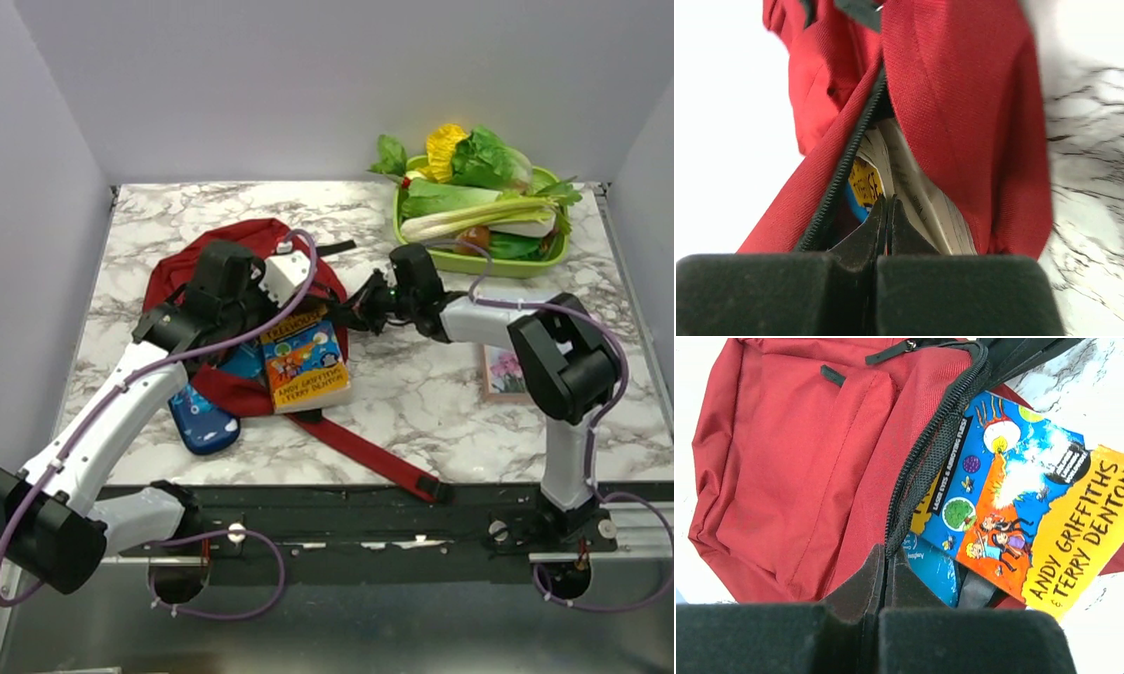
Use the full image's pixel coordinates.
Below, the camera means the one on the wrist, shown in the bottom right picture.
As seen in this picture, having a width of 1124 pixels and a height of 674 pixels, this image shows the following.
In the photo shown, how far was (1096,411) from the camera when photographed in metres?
0.285

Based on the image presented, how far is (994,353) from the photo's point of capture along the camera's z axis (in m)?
0.214

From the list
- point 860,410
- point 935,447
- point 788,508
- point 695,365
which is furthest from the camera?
point 695,365

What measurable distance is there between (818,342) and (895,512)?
271mm

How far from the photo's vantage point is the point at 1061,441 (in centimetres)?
18.4

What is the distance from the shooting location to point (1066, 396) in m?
0.293

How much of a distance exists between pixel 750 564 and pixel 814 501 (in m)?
0.126

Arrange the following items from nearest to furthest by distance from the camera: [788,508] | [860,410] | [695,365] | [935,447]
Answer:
[935,447]
[860,410]
[788,508]
[695,365]

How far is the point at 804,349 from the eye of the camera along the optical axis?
330 mm

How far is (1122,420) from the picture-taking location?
0.914 feet

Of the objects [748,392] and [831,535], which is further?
[748,392]

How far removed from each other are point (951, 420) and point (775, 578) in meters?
0.271

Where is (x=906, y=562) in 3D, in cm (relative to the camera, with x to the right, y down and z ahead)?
(0.3, 2.2, 11.8)

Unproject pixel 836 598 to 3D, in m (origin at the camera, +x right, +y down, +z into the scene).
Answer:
(-0.017, 0.025, 0.082)

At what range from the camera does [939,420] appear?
142 mm

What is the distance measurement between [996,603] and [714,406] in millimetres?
383

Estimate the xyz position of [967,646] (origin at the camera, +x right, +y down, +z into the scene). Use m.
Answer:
(0.007, 0.015, 0.031)

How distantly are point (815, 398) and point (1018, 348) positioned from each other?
202mm

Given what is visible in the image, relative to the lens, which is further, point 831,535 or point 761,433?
point 761,433

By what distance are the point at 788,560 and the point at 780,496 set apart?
7.7 cm

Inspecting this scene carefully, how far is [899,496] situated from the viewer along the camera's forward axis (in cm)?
13.7

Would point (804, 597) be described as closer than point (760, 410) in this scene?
Yes

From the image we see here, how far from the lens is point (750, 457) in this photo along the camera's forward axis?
1.161ft
